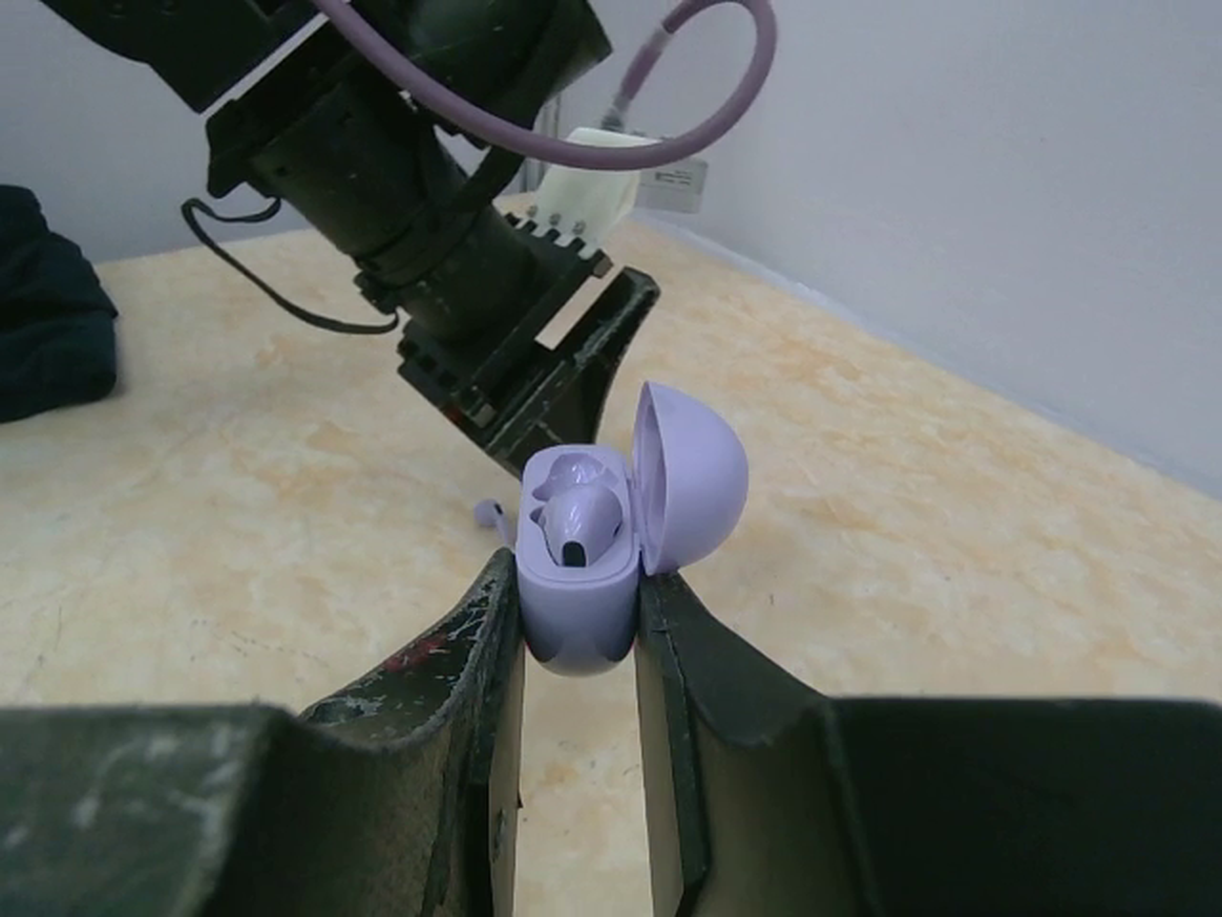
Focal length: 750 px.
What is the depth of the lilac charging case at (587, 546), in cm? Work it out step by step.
True size ≈ 4.8 cm
Edges: (523, 622), (707, 407)
Size in the image = √((707 - 523)² + (622 - 407)²) = 283 px
Distance = focal length · true size / size in the image = 750 · 4.8 / 283 = 12.7 cm
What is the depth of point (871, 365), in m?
0.623
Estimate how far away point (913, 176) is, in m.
0.617
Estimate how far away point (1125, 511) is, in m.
0.498
